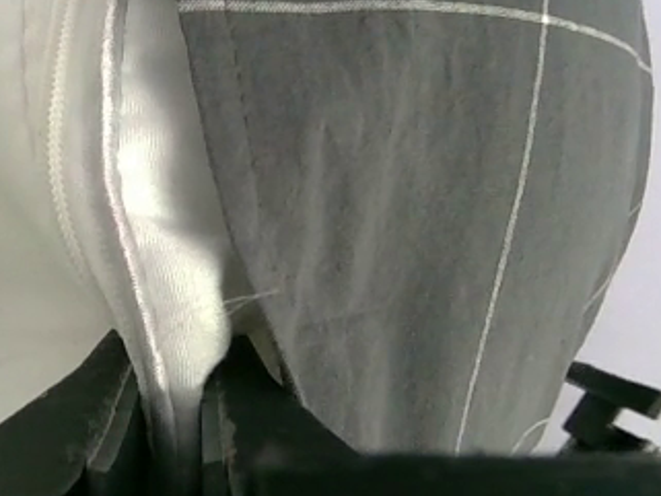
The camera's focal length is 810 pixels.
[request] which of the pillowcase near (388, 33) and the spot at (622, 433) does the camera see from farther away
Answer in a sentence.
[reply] I think the spot at (622, 433).
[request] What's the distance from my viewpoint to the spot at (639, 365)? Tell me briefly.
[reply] Around 93.7 cm.
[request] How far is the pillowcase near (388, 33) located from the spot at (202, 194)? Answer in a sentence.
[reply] They're about 4.8 cm apart.
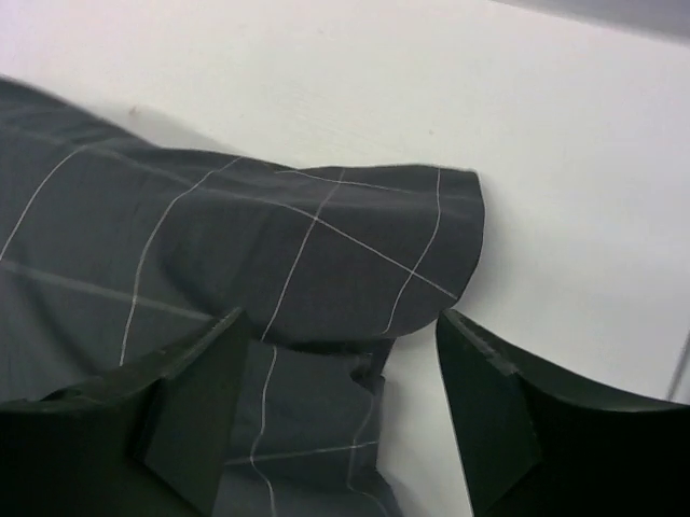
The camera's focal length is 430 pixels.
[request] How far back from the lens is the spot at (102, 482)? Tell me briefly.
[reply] 6.3 cm.
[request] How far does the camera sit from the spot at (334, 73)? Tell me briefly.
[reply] Around 46.5 cm.
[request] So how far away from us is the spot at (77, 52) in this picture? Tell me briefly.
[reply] Around 54.3 cm.
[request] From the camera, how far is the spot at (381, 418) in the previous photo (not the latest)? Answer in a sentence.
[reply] I'd estimate 15.3 cm.
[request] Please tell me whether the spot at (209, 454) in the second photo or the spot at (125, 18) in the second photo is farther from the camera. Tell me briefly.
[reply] The spot at (125, 18) in the second photo, by depth.
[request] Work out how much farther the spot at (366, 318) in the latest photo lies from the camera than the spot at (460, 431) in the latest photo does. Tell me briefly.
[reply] 23.1 cm farther.
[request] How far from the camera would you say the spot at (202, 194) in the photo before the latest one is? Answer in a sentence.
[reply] That's 11.2 cm.
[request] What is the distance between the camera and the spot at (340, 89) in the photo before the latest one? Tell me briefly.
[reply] 13.1 cm or so.
